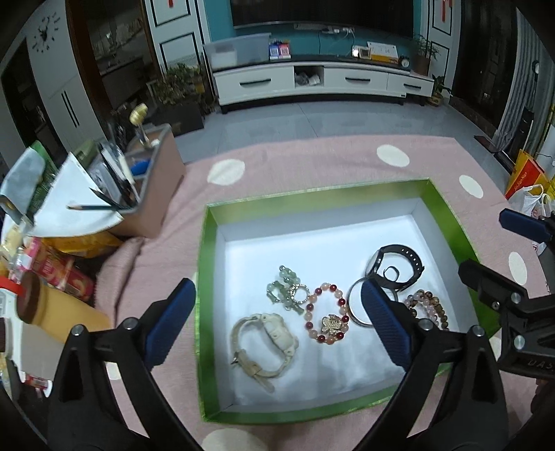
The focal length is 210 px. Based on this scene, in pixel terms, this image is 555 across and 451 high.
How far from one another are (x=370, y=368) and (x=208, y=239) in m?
0.21

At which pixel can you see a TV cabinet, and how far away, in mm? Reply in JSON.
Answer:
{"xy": [312, 81], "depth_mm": 1459}

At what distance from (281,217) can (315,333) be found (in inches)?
5.25

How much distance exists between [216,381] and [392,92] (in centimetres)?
216.5

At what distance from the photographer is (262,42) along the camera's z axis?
1.13m

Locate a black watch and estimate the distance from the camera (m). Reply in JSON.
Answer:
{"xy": [399, 265], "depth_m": 0.230}

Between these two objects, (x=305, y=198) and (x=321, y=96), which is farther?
(x=321, y=96)

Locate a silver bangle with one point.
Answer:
(353, 309)

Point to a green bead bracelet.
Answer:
[286, 284]

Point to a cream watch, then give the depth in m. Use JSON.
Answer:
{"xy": [267, 347], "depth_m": 0.188}

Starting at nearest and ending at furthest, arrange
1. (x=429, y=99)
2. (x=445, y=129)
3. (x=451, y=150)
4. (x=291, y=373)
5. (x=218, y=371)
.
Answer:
(x=218, y=371) < (x=291, y=373) < (x=451, y=150) < (x=445, y=129) < (x=429, y=99)

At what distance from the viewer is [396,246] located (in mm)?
226

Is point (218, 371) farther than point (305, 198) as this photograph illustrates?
No

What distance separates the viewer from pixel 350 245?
0.835 ft

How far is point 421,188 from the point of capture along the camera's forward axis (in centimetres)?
23.0

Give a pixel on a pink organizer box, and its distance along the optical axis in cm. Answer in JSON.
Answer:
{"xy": [152, 194], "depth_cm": 27.6}

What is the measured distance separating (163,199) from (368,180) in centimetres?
33.6

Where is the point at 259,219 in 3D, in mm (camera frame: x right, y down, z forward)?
(-20, 0, 242)

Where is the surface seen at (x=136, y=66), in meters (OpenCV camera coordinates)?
(-2.226, -2.423, 2.124)

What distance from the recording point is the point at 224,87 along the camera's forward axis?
4.480ft

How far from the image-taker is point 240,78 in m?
1.32

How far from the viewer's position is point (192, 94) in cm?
142.4

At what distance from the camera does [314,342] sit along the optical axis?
0.616ft
